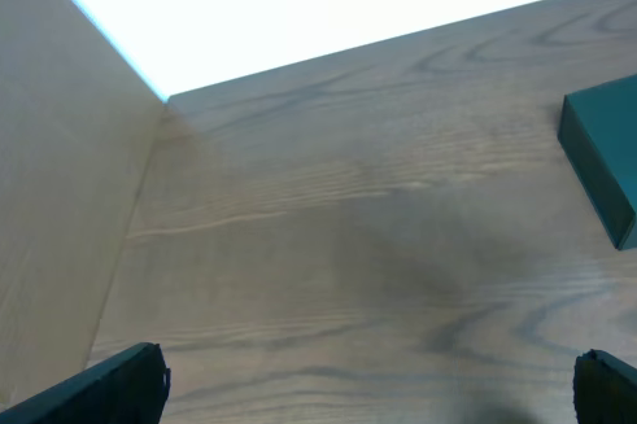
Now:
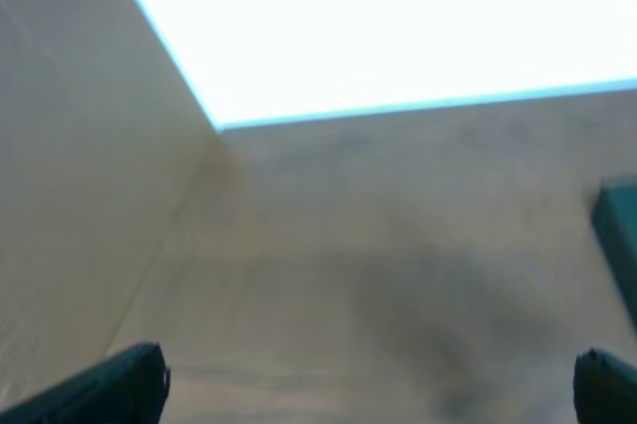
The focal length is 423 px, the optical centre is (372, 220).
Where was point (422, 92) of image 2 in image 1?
[372, 27]
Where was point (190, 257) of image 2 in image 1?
[159, 235]
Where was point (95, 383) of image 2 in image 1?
on the gripper
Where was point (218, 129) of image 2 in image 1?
[164, 96]
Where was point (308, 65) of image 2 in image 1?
[246, 13]
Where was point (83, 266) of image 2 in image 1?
[47, 261]
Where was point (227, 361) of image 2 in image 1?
[216, 331]
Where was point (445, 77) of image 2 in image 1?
[394, 6]
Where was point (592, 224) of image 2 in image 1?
[559, 141]
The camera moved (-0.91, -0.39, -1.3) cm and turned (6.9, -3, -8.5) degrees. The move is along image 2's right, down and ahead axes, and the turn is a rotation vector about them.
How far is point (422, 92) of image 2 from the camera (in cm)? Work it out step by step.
Same point in image 1: (372, 27)
Lens distortion: small
Without the rotation = (372, 27) rotated by (-6.9, 3, 8.5) degrees = (417, 89)
Disparity in x = 417 - 422 = -5 px, too small to triangulate
Depth ~ 80.8 cm
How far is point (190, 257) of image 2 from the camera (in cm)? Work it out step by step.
Same point in image 1: (159, 235)
Lens distortion: small
Without the rotation = (159, 235) rotated by (-6.9, 3, 8.5) degrees = (181, 256)
Disparity in x = 181 - 190 = -9 px, too small to triangulate
Depth ~ 70.6 cm
